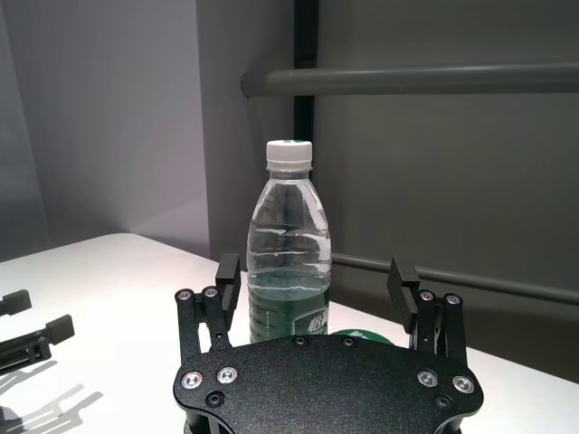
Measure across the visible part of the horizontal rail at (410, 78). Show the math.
Actual size ~ 4.0 cm
Edge pixels: (410, 69), (410, 94)
Size in pixels = 94 - 69 = 25 px
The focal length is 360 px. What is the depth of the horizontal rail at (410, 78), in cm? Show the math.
Depth = focal length * actual size / size in pixels = 360 * 4.0 / 25 = 57.6 cm
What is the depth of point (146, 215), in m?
0.725
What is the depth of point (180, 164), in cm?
64.5
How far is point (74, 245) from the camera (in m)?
0.687
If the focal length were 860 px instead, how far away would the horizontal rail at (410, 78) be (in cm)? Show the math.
Depth = focal length * actual size / size in pixels = 860 * 4.0 / 25 = 137.6 cm
